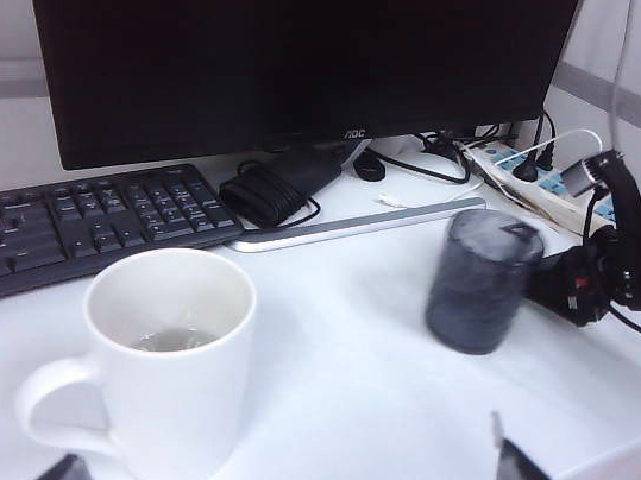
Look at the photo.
Which is farther out, the surface at (37,147) or the surface at (231,43)?
the surface at (37,147)
Does the surface at (382,429) or the surface at (383,121) sit farther from the camera?
the surface at (383,121)
Please report the distance between the lens and the surface at (117,4).
~394mm
